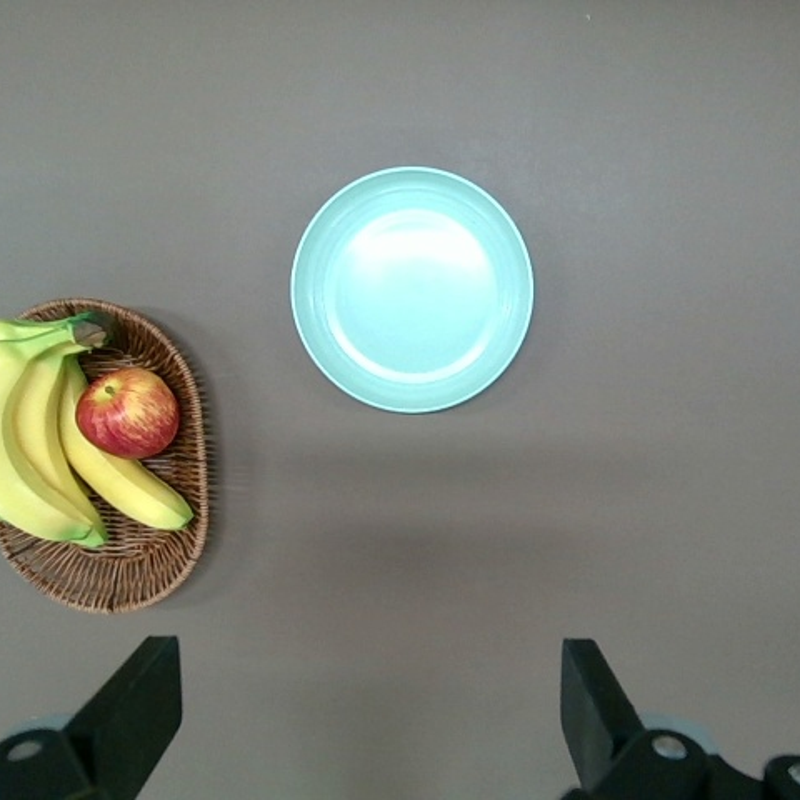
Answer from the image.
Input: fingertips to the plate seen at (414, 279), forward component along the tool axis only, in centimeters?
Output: 38.9 cm
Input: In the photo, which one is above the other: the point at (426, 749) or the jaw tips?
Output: The jaw tips
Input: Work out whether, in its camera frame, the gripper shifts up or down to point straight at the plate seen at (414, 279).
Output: Up
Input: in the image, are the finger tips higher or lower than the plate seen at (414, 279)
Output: Lower
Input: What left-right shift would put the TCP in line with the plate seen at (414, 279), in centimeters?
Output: Right 1.0 cm
